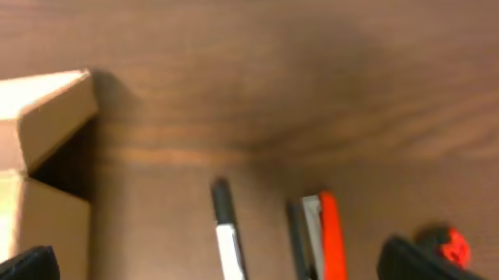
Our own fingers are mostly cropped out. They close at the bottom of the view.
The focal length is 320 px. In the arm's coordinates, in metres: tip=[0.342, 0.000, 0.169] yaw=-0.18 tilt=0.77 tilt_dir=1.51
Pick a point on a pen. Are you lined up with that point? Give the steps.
Pen: pixel (234, 275)
Where the gripper would land if lowered straight down: (231, 264)
Error right in the picture ≈ 0.002 m
Error up in the picture ≈ -0.008 m
Picture right, in the arm's axes = (cos(yaw), sin(yaw)) = (cos(-0.18), sin(-0.18)) = (0.984, -0.179)
Picture up, in the arm's axes = (-sin(yaw), cos(yaw)) = (0.179, 0.984)
Move = error right · picture right + error up · picture up = 0.002 · (0.984, -0.179) + (-0.008) · (0.179, 0.984) = (0.001, -0.008) m
Target = tip + move = (0.342, 0.000) + (0.001, -0.008) = (0.343, -0.008) m
Distance to move = √(0.001² + (-0.008)²) = 0.008 m
Lined up (within 0.02 m)? 0.008 < 0.02, so yes
